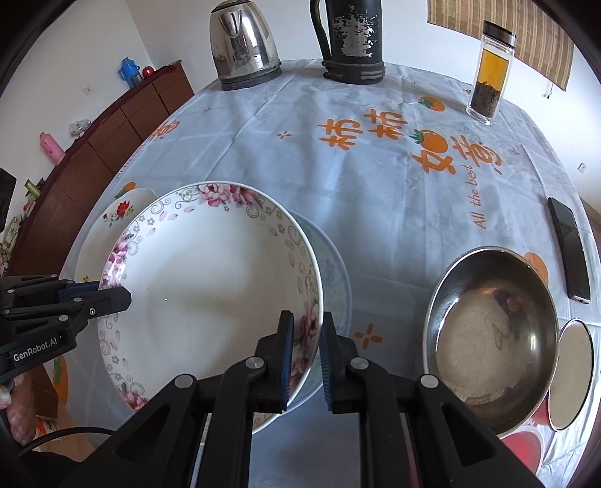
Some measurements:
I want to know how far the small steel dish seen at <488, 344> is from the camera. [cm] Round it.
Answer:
about 13 cm
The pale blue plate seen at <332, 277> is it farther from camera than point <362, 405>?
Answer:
yes
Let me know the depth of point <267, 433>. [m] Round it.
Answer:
about 0.14 m
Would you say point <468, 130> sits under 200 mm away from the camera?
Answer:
no
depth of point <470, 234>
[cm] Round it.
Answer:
about 19 cm
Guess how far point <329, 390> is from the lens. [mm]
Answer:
about 69 mm
